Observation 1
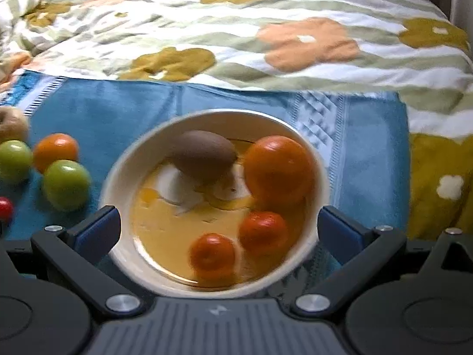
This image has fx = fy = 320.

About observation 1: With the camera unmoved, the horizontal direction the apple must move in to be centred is right.
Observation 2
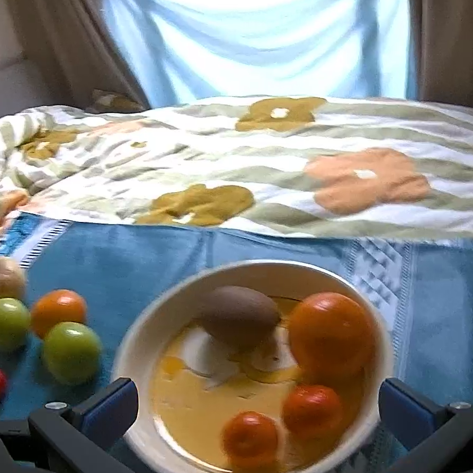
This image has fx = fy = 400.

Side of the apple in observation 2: left.
